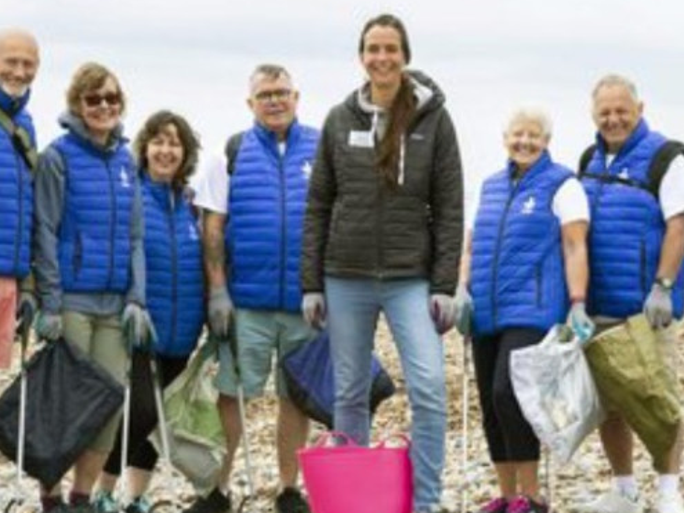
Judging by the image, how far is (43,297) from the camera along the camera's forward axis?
8835 mm

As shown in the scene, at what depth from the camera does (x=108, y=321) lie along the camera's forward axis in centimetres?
904

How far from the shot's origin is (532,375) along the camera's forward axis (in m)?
8.98

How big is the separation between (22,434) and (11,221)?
91cm

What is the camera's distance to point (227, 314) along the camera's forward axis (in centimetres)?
932

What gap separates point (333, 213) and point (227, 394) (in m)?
1.21

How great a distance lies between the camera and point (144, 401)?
9397 millimetres

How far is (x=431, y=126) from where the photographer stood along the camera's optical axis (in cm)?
876

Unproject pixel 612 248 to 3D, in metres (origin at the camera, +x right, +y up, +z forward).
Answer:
(1.20, 0.04, 9.19)

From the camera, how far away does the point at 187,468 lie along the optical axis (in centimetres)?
947

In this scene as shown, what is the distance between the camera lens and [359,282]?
8.80m

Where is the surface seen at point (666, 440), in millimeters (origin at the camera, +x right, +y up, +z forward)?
(1455, -824, 9294)

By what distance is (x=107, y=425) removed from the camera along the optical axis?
9.03 meters

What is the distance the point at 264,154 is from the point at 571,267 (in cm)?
149

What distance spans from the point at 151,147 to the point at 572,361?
2.12 meters

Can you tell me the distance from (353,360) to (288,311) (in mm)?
593

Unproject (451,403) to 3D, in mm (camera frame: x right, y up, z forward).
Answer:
(881, -1183, 16694)

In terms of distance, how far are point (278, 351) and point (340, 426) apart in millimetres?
640
